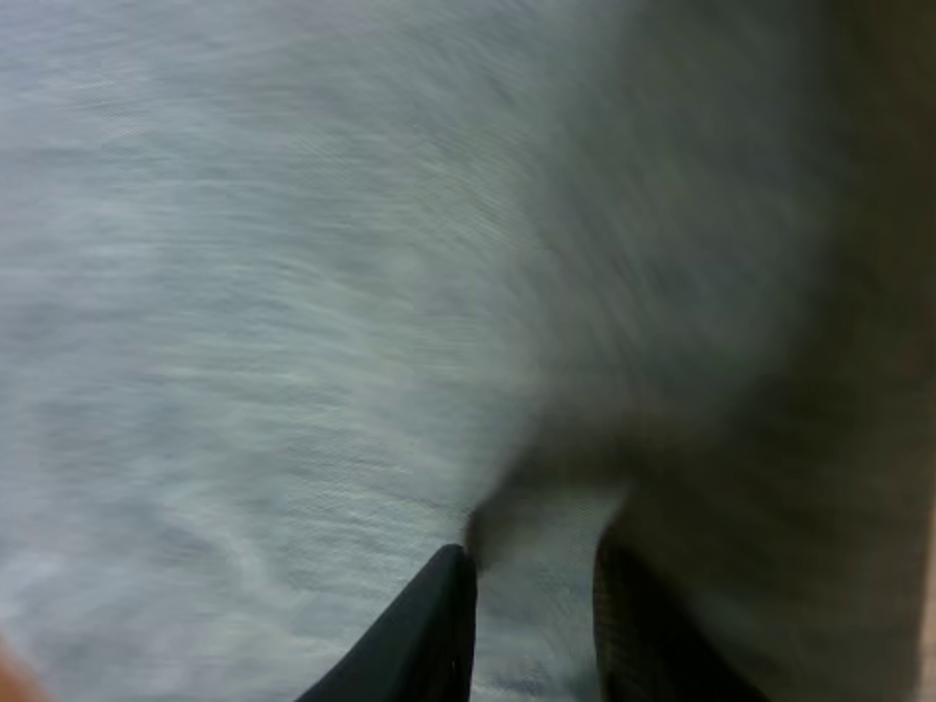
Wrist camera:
| claw alignment to the grey garment at (332,234) (centimeters; use signs: + is right and up) | -3.5, 4.4 |
